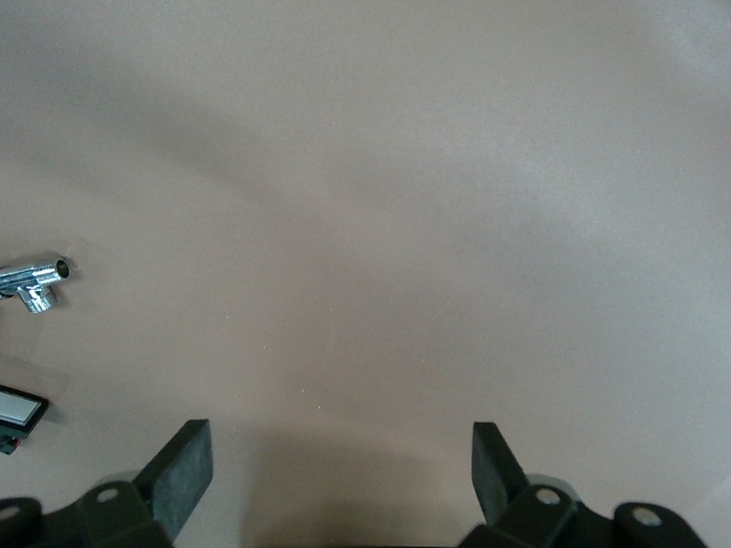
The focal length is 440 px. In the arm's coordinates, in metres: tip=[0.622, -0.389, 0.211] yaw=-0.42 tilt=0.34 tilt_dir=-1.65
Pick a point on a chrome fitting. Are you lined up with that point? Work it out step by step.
Chrome fitting: at (34, 283)
Spot straight below the gripper: (324, 251)
Gap right in the picture ≈ -0.218 m
Gap up in the picture ≈ -0.007 m
Picture right, in the arm's axes = (cos(yaw), sin(yaw)) = (cos(-0.42), sin(-0.42)) = (0.913, -0.408)
Picture up, in the arm's axes = (-sin(yaw), cos(yaw)) = (0.408, 0.913)
Move = gap right × picture right + gap up × picture up = -0.218 × (0.913, -0.408) + (-0.007) × (0.408, 0.913) = (-0.202, 0.083) m
New position = tip + move = (0.622, -0.389) + (-0.202, 0.083) = (0.420, -0.306) m
Length of the move = √((-0.202)² + 0.083²) = 0.218 m
Lined up (within 0.02 m)? 0.218 ≥ 0.02, so no
